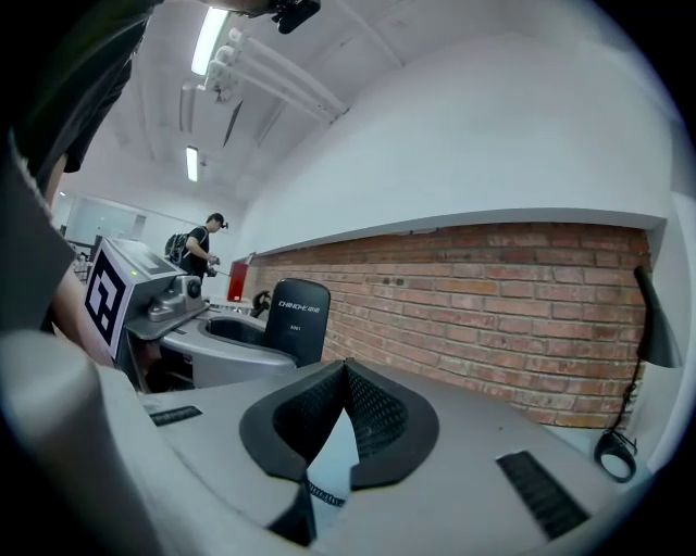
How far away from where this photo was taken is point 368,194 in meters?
0.77

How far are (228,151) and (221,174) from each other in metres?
0.88

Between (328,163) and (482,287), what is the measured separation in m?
1.30

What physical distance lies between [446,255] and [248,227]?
3.45 meters

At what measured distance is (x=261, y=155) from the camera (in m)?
2.25

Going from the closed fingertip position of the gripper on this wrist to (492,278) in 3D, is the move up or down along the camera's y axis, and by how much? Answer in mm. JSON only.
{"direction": "up", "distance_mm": 49}

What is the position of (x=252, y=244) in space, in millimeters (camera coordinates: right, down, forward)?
(-1449, -498, 2274)

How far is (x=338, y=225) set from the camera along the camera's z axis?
88.3 cm

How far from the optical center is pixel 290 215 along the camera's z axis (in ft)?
4.63

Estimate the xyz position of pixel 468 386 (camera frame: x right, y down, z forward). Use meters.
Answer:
(0.425, 0.386, 0.442)

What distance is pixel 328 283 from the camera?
106.3 cm

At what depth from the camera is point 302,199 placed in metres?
1.30

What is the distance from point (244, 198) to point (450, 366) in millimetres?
5103

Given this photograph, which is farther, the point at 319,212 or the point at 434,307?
the point at 319,212

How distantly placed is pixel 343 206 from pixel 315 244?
0.37m

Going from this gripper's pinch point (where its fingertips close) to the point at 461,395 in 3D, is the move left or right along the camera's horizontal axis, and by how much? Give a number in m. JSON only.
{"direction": "right", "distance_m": 0.059}

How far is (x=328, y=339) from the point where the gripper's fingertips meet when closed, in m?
0.93

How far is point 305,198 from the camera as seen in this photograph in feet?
4.20

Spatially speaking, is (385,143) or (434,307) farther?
(385,143)

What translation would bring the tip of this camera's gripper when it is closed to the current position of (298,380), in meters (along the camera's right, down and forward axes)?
(-0.019, 0.000, -0.032)

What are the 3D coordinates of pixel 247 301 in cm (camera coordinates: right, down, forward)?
(-137.1, 32.5, 202.3)

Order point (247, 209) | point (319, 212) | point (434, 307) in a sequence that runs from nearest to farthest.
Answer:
point (434, 307) → point (319, 212) → point (247, 209)

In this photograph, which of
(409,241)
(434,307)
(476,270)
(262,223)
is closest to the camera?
(476,270)

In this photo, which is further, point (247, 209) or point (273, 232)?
point (247, 209)

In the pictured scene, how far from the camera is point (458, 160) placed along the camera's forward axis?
47.3cm

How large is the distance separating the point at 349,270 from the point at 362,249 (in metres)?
0.15

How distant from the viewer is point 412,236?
71.4 cm
